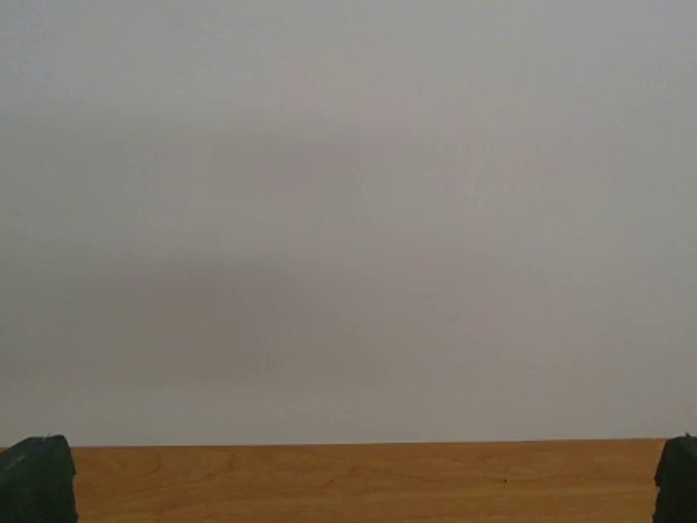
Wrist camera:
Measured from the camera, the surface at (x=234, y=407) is 51.8 cm away.
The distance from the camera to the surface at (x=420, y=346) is 49.9 cm.
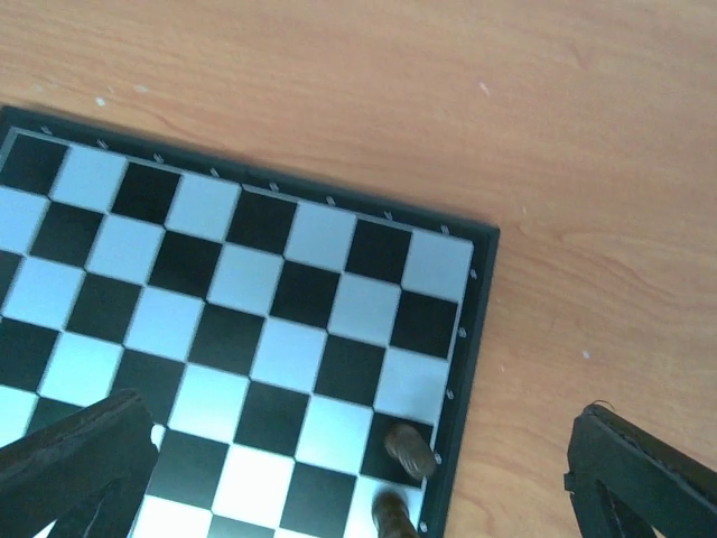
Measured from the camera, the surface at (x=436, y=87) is 27.2 cm away.
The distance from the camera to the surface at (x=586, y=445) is 8.4 cm.
